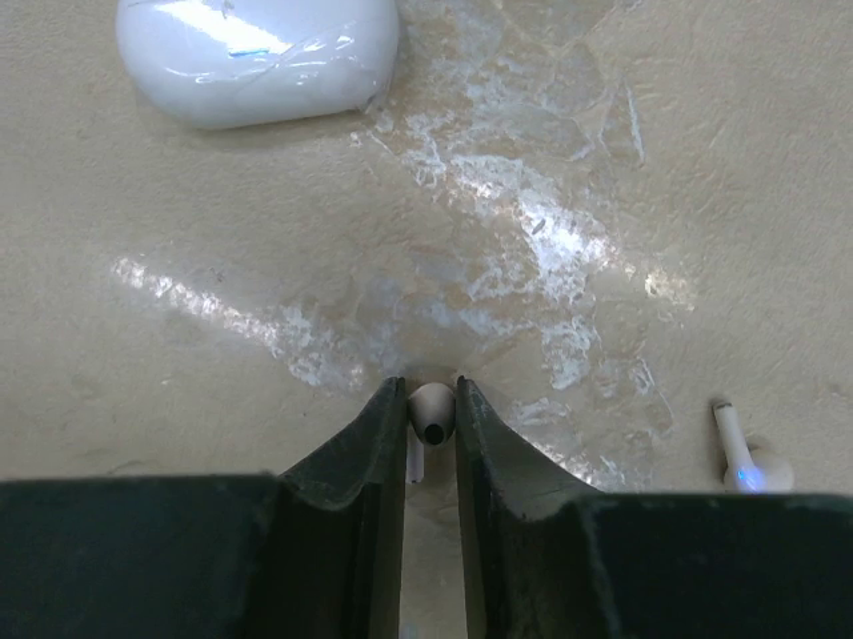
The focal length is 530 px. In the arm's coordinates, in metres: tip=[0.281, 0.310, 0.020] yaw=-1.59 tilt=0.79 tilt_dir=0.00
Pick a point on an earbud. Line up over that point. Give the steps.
Earbud: pixel (756, 469)
Going straight down, the gripper lands at: (432, 390)
Gap right in the picture ≈ 0.091 m
Gap up in the picture ≈ -0.021 m
Picture right, in the arm's axes = (cos(yaw), sin(yaw)) = (cos(-1.59), sin(-1.59)) = (-0.019, -1.000)
Picture up, in the arm's axes = (-sin(yaw), cos(yaw)) = (1.000, -0.019)
Move = gap right × picture right + gap up × picture up = 0.091 × (-0.019, -1.000) + (-0.021) × (1.000, -0.019) = (-0.023, -0.091) m
Goal = tip + move = (0.281, 0.310) + (-0.023, -0.091) = (0.258, 0.219) m
Length of the move = √((-0.023)² + (-0.091)²) = 0.094 m
Lined up already (within 0.02 m)? 0.094 ≥ 0.02, so no
